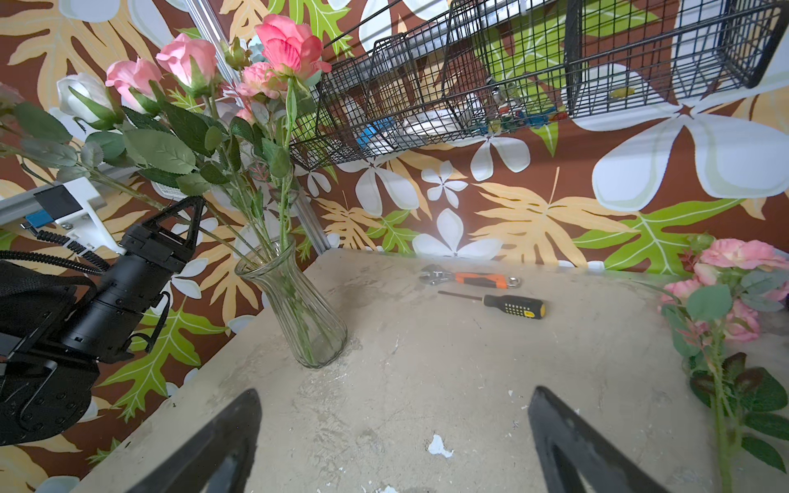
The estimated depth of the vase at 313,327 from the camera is 48.0 centimetres.
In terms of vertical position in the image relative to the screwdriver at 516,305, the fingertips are further down.
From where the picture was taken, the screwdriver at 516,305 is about 42.9 centimetres away.
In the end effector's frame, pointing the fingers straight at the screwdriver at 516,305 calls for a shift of 18.9 centimetres right and 18.1 centimetres down.
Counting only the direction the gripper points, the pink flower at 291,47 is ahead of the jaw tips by 29.8 centimetres.
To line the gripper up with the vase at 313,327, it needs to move 14.0 centimetres left.
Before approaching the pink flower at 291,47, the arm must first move 11.4 centimetres left and 13.5 centimetres up.
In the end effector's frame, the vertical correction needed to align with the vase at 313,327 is 24.4 centimetres down.
